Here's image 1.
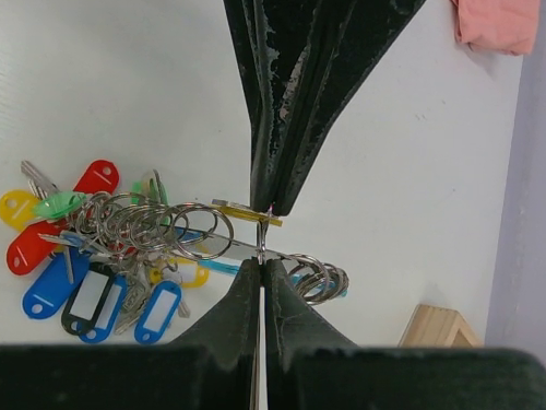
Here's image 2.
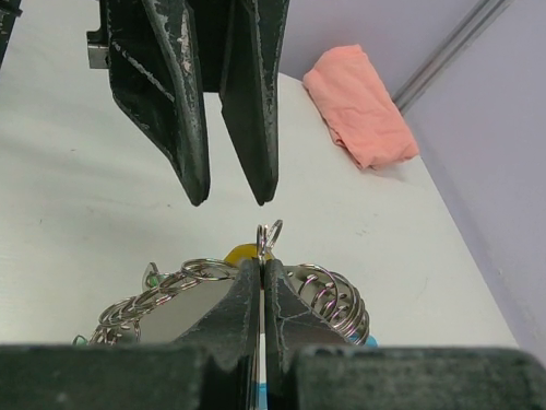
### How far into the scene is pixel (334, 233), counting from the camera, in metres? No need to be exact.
0.55 m

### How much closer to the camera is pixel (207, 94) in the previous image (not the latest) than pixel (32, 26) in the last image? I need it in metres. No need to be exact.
0.16 m

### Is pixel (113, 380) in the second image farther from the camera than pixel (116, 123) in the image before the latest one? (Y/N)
N

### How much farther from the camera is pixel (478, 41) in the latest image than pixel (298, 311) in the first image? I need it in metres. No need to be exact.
0.70 m

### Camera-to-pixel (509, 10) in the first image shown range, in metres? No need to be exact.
0.57 m

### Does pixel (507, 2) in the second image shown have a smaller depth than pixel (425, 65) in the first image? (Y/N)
N

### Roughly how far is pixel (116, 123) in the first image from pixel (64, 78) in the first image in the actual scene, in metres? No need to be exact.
0.04 m

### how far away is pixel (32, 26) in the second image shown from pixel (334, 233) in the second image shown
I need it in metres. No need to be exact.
0.44 m

